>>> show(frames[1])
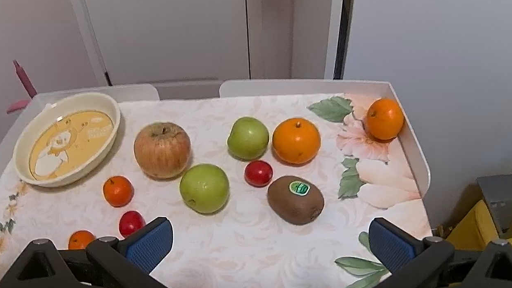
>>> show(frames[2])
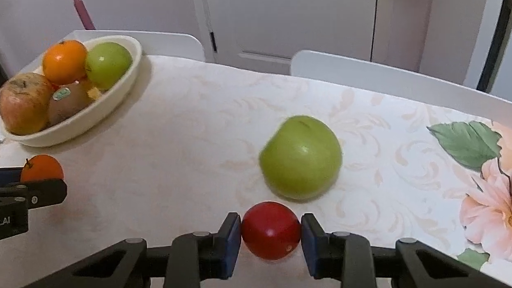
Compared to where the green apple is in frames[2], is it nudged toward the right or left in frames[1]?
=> left
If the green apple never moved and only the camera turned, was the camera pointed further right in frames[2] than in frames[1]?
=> no
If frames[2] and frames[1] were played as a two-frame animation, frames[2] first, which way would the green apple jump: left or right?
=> left
